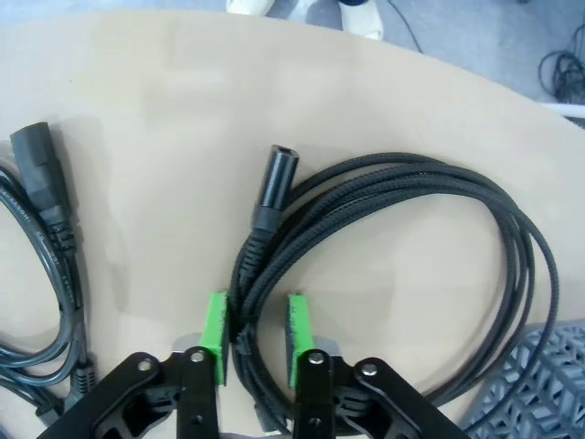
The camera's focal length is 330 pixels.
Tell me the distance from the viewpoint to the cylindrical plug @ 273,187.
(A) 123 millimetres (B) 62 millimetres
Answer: (A) 123 millimetres
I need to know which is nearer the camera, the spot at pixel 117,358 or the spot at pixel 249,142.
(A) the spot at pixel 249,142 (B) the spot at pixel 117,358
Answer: (A) the spot at pixel 249,142
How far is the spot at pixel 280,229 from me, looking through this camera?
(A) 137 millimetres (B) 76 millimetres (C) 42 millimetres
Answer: (A) 137 millimetres
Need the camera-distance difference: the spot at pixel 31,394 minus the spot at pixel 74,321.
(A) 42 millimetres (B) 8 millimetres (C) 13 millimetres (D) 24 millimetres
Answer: (D) 24 millimetres
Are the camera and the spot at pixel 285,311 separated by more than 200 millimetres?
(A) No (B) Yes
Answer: (A) No
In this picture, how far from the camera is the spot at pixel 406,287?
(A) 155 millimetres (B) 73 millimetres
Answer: (A) 155 millimetres
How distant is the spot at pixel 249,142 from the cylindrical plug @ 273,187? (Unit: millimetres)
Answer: 23 millimetres
